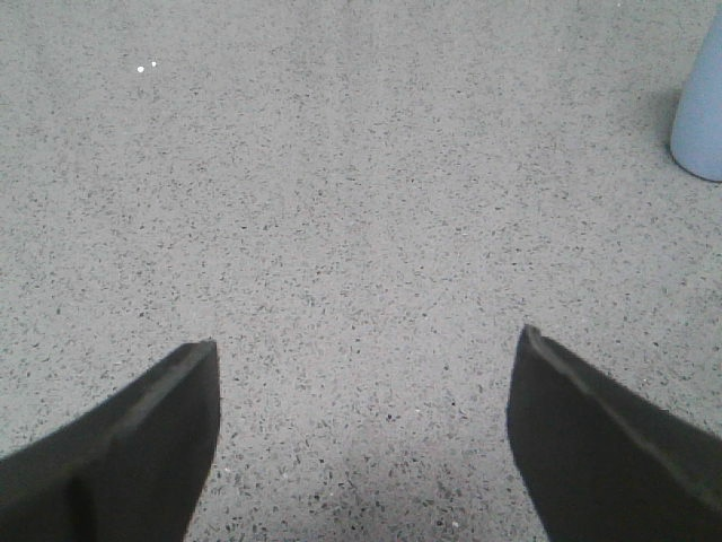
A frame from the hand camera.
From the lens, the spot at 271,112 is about 42.1 cm away.
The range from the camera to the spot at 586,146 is 39.1 cm.
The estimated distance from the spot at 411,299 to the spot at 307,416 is 8.8 cm.
